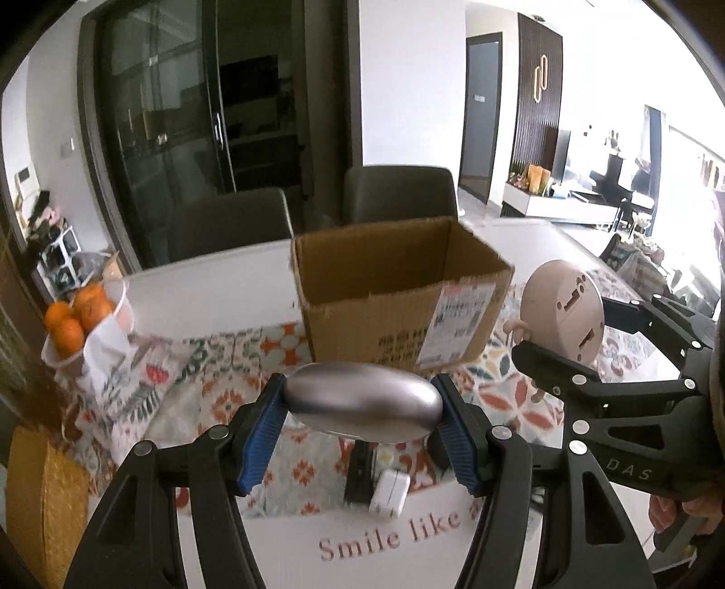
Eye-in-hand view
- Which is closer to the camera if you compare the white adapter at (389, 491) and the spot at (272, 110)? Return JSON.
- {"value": "white adapter at (389, 491)"}
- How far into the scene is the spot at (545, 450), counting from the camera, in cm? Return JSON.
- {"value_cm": 6.3}
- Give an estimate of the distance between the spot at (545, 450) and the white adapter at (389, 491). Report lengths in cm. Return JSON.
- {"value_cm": 19.8}
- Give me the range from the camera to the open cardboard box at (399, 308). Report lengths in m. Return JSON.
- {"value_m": 0.256}
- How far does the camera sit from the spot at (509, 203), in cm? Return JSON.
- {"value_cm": 239.5}
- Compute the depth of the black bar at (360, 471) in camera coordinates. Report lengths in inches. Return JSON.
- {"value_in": 9.4}
